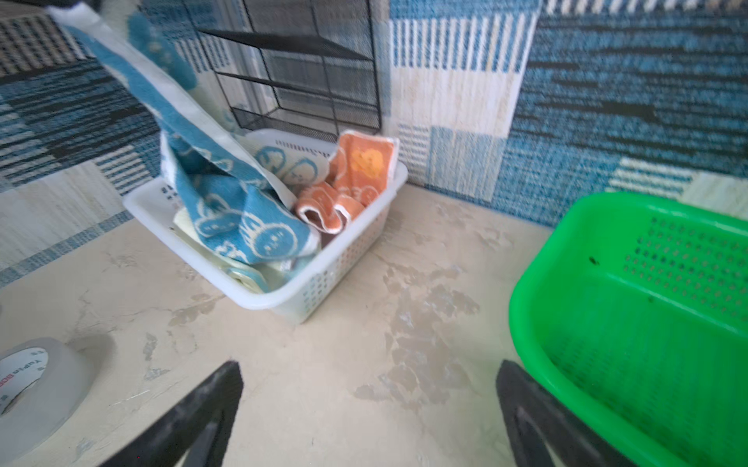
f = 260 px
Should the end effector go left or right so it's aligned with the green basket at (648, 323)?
right
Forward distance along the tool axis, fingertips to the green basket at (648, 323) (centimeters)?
approximately 14.2 cm
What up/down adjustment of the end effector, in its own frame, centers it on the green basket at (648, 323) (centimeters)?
down: 12.1 cm
